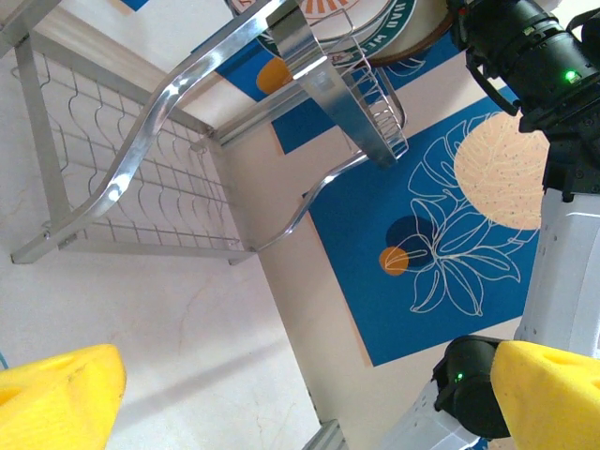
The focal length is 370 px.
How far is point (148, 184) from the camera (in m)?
0.55
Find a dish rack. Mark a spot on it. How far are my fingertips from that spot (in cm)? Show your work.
Where the fingertips would meet: pixel (306, 361), depth ≈ 9.4 cm
Dish rack: pixel (134, 169), depth ≈ 33.5 cm
Ahead = object depth − fingertip depth = 33.5 − 9.4 = 24.1 cm
Right of the fingertips ≈ -15.3 cm
Down from the fingertips ≈ -8.5 cm
Total distance = √(ahead² + right² + down²) = √(24.1² + (-15.3)² + (-8.5)²) = 29.8 cm
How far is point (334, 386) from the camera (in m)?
0.81
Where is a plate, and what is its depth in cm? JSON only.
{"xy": [378, 19], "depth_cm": 33.1}
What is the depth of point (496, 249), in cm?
71.3
